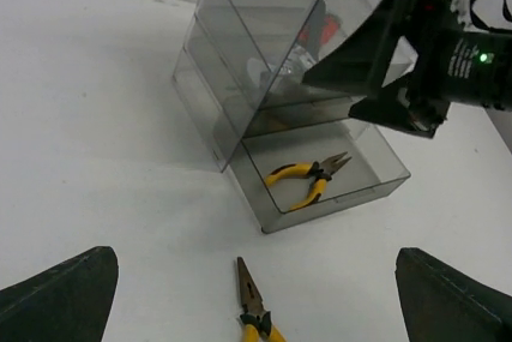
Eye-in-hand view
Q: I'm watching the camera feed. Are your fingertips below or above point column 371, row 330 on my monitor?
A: Above
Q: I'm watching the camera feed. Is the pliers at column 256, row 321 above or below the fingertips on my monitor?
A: Below
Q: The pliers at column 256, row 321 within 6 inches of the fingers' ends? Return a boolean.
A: False
